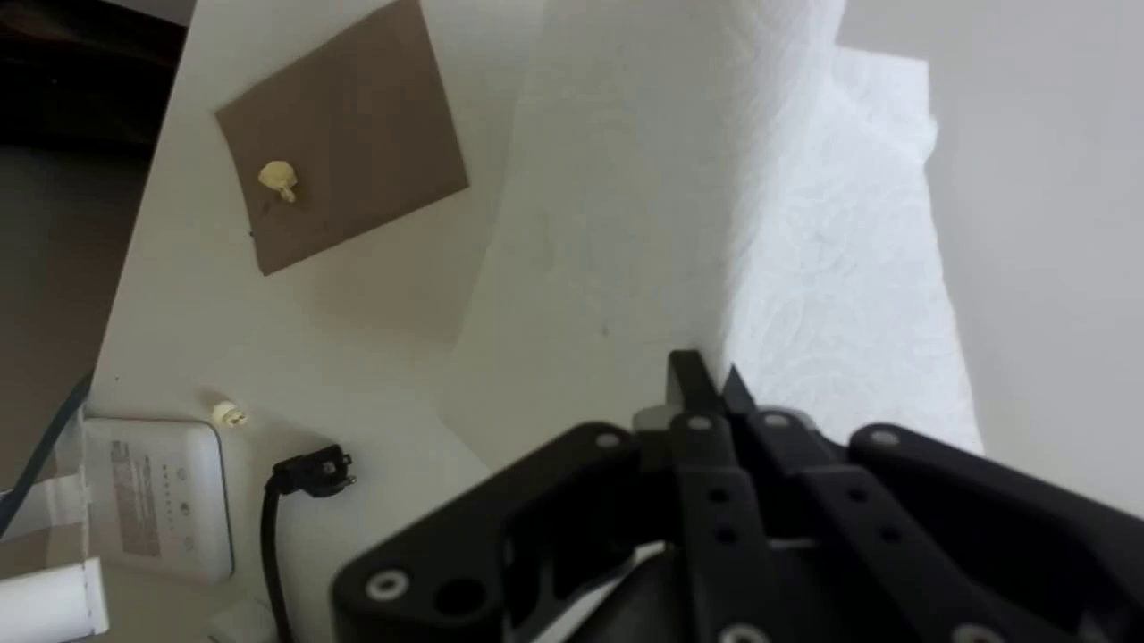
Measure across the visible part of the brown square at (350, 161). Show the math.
Physical size ≈ 11.0 cm
Endpoints: (304, 56), (379, 226)
Size in pixels = √((379 - 304)² + (226 - 56)²) = 186 px
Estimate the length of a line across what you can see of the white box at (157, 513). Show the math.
Physical size ≈ 11.3 cm
Endpoints: (149, 420), (163, 572)
Size in pixels = √((163 - 149)² + (572 - 420)²) = 153 px
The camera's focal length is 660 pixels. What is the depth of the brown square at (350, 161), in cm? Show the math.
Depth = focal length × physical size / size in pixels = 660 × 11.0 / 186 = 39.0 cm
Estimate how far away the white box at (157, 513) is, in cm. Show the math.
Depth = focal length × physical size / size in pixels = 660 × 11.3 / 153 = 48.7 cm
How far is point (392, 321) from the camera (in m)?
0.36
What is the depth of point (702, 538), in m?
0.09
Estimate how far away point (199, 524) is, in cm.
45.1
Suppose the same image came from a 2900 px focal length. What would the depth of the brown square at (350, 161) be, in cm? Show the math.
Depth = focal length × physical size / size in pixels = 2900 × 11.0 / 186 = 171.5 cm
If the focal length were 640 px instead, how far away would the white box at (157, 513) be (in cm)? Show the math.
Depth = focal length × physical size / size in pixels = 640 × 11.3 / 153 = 47.3 cm
